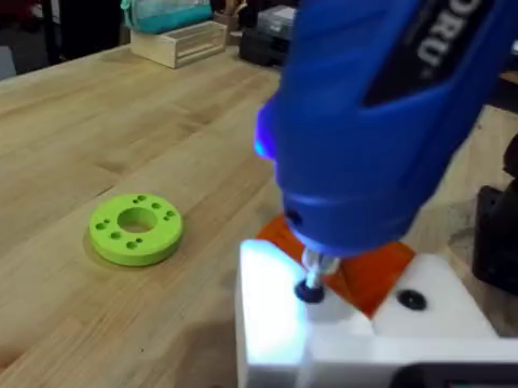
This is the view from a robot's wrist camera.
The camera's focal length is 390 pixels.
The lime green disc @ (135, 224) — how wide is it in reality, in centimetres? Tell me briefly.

Looks like 8.5cm.

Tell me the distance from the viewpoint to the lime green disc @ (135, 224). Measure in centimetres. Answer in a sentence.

Its depth is about 39.8cm.

